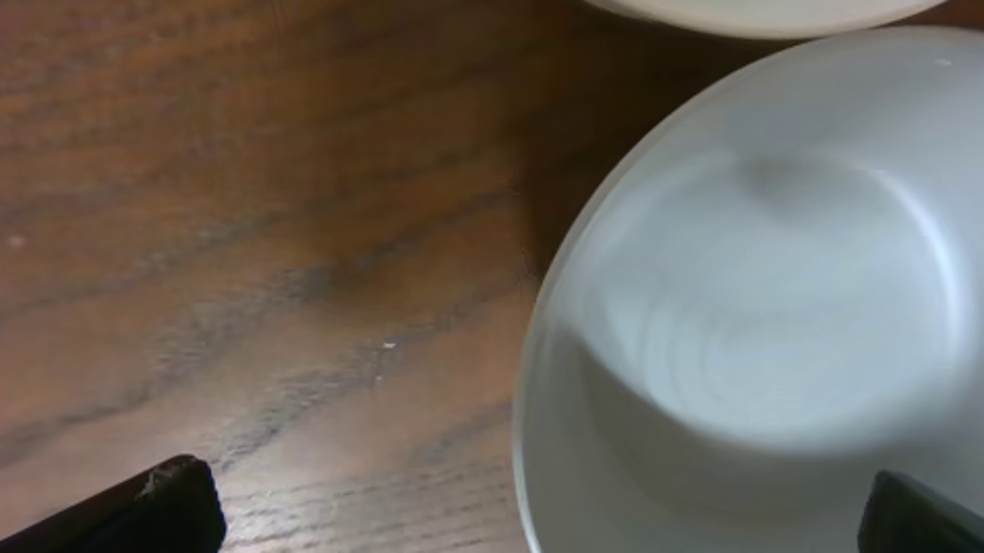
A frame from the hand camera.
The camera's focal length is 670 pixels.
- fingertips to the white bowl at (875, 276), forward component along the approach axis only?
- The white bowl at (875, 276): 68 millimeters.
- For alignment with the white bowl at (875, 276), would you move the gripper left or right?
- Going by the photo, right.
